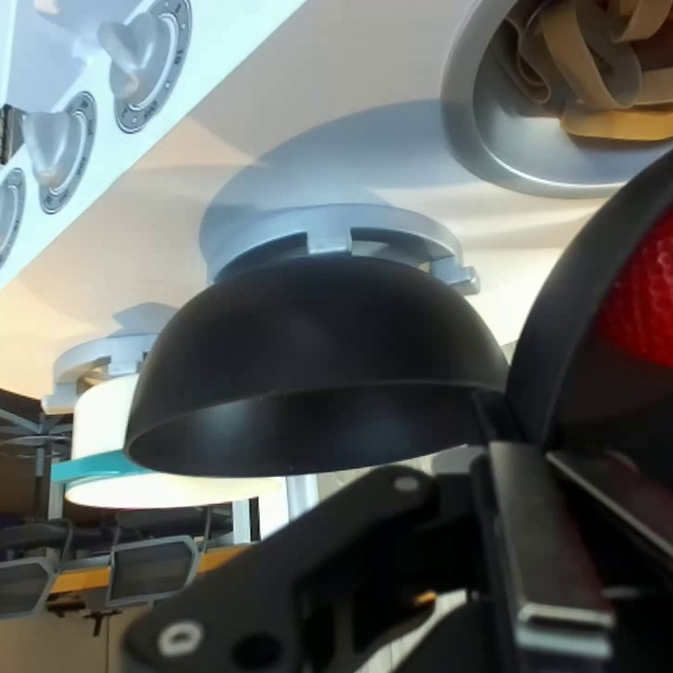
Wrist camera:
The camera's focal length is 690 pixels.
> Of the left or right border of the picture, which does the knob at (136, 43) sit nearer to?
left
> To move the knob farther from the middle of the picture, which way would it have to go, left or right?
left
